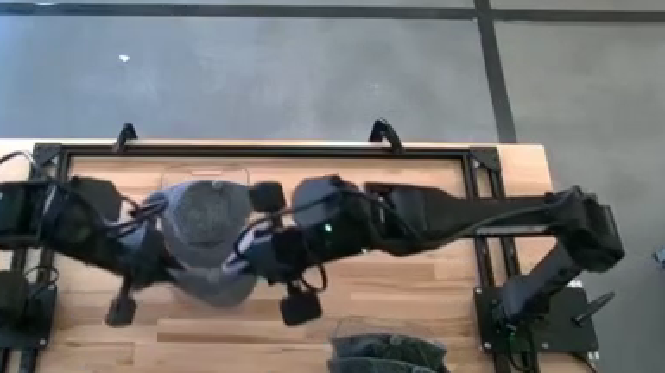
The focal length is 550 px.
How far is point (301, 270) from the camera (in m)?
0.644
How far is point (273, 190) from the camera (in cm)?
71.0
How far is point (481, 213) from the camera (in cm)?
62.9
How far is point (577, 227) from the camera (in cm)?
62.0
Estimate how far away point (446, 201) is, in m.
0.631
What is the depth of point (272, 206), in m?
0.693
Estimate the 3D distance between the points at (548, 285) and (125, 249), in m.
0.608
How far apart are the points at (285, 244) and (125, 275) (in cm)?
21.7
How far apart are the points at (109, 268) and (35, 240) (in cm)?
10.4
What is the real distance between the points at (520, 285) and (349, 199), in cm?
46.9
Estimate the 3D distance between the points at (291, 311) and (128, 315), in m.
0.200
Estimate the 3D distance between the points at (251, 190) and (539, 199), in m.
0.339
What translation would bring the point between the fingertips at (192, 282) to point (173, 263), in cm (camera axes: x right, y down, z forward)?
-2.3, -2.7, -2.2
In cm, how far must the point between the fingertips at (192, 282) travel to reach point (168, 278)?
4.3
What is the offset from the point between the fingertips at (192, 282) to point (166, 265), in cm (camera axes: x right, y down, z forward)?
-3.2, -2.5, -2.6
